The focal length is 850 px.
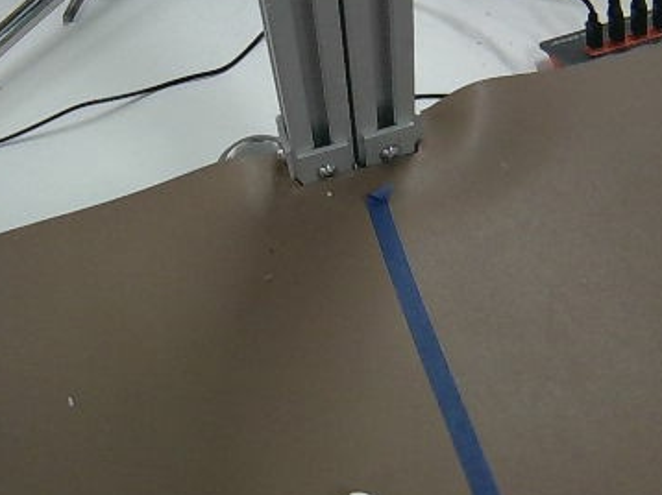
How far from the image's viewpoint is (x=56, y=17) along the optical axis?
2.307ft

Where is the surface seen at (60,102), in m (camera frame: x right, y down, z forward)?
(-0.208, -0.111, 0.645)

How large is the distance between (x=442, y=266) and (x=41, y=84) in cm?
40.4

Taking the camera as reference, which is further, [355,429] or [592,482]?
[355,429]

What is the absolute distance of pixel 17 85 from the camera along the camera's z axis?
66.1 centimetres

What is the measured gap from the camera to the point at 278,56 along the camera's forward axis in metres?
0.364

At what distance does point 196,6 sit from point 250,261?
353 mm

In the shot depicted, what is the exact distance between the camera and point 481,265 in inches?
15.72

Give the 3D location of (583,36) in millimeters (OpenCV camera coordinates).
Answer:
(172, -145, 600)

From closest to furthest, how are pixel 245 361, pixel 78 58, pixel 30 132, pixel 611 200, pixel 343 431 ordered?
pixel 343 431 → pixel 245 361 → pixel 611 200 → pixel 30 132 → pixel 78 58

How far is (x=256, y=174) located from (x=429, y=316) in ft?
0.396

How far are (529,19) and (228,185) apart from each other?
0.312 m

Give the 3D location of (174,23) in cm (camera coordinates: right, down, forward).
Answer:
(-12.6, -18.1, 68.4)

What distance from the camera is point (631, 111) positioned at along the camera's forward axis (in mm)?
442

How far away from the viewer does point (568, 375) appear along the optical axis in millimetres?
364

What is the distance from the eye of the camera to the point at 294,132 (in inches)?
15.87

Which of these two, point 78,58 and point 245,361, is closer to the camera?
point 245,361

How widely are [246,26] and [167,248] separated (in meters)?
0.304

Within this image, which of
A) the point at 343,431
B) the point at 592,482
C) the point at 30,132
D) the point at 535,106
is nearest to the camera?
the point at 592,482

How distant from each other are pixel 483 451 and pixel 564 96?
200 mm

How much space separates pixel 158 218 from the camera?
0.433 m

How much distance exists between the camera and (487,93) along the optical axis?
45.2cm

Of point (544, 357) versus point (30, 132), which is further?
point (30, 132)
